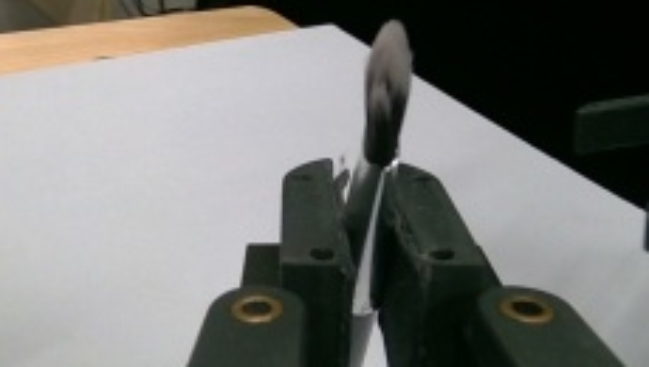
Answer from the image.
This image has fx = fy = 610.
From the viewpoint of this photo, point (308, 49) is fifty-nine centimetres away.
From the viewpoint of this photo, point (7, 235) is thirty centimetres away.
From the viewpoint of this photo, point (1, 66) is forty-five centimetres away.
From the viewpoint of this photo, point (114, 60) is forty-seven centimetres away.
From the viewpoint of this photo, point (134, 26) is fifty-seven centimetres away.
